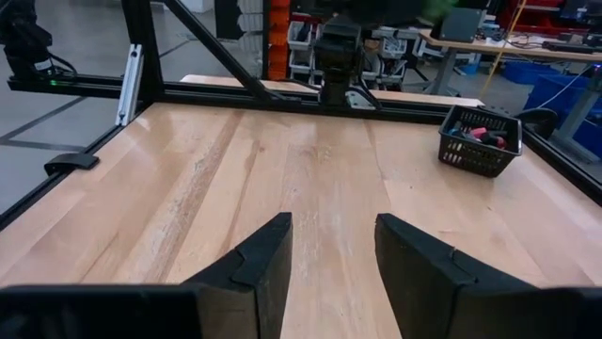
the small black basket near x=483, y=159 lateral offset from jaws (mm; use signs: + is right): +253
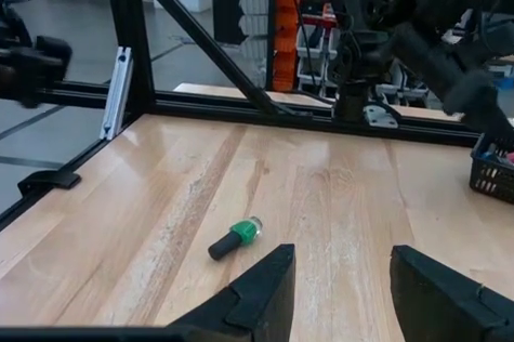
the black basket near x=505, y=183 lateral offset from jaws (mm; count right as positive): +244
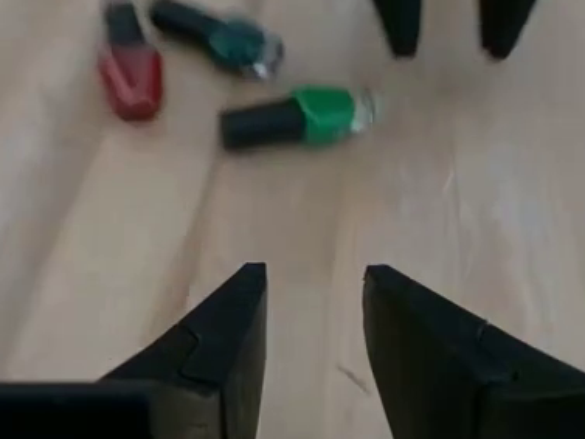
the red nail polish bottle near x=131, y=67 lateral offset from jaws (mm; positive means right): -65
